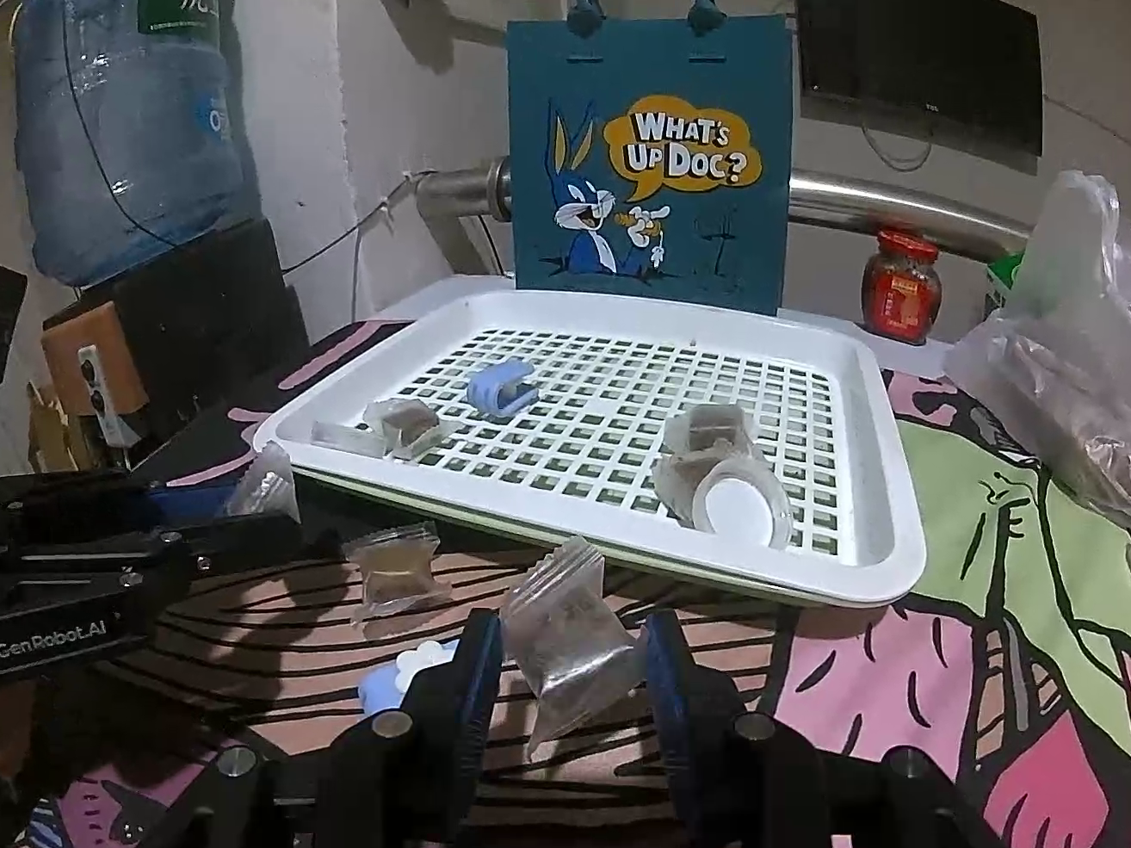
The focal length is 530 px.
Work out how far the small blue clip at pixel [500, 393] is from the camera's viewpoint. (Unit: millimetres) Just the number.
280
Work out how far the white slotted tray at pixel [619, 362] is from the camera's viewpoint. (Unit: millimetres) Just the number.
342
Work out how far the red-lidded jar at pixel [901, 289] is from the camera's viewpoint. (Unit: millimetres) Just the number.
395
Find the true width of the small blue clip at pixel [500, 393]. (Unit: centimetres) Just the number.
3.8
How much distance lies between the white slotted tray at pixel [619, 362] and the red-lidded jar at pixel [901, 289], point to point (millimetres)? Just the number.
298
